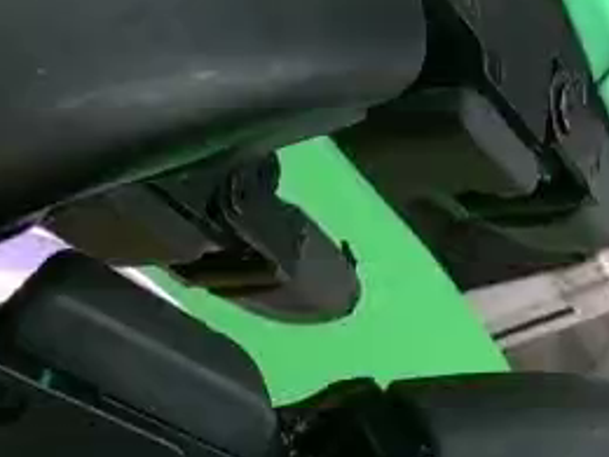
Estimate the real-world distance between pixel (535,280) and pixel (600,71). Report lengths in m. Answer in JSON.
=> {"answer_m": 0.274}
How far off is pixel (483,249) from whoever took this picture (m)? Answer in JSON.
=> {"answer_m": 1.080}
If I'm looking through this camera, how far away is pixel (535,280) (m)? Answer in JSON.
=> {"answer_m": 1.074}
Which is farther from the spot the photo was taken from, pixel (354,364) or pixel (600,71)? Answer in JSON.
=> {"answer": "pixel (600,71)"}
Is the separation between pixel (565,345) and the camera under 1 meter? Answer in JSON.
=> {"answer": false}
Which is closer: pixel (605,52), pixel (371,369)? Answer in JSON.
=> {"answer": "pixel (371,369)"}
